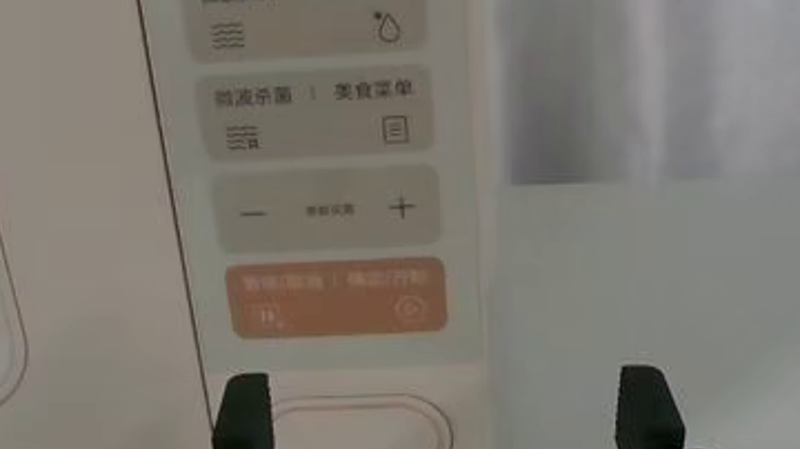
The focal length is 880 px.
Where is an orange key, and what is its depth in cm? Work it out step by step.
Pixel: (332, 296)
Edge pixels: (230, 302), (445, 294)
Size in pixels = √((445 − 230)² + (302 − 294)²) = 215 px
Real size ≈ 5.8 cm
Depth = focal length × real size ÷ size in pixels = 880 × 5.8 ÷ 215 = 23.7 cm
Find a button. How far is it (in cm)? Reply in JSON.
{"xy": [352, 441], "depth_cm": 25.1}
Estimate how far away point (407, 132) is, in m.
0.22
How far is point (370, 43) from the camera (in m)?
0.21
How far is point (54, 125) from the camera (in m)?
0.22
